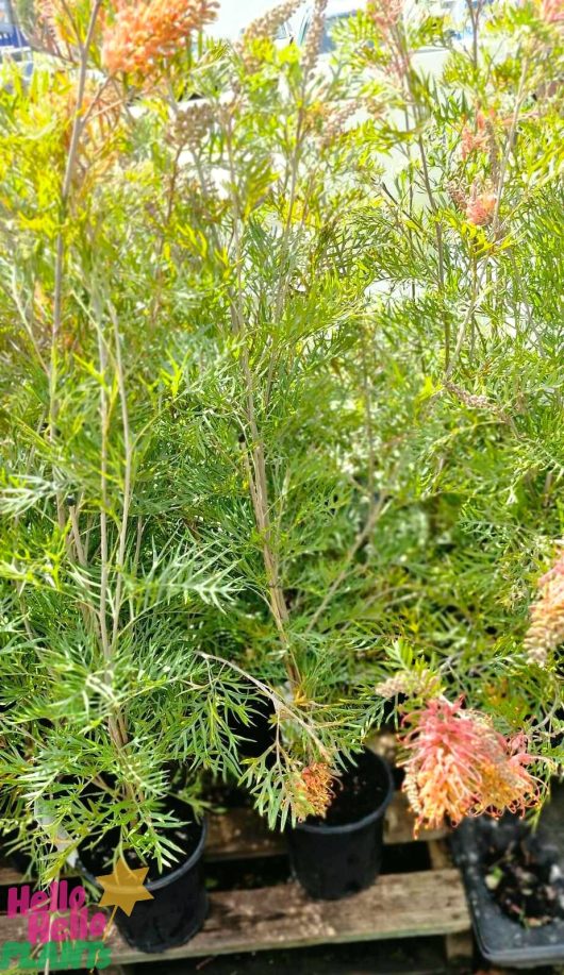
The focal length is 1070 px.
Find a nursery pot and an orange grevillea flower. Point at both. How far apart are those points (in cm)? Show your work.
Nursery pot: at (345, 834), depth ≈ 162.5 cm
Orange grevillea flower: at (463, 766), depth ≈ 114.8 cm
Gap across the image ≈ 24.8 cm
Depth gap = 162.5 - 114.8 = 47.7 cm
Total distance = √(gap across the image² + depth gap²) = √(24.8² + 47.7²) = 53.8 cm
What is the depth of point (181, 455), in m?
1.413
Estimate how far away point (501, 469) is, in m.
1.493
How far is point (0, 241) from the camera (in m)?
1.218
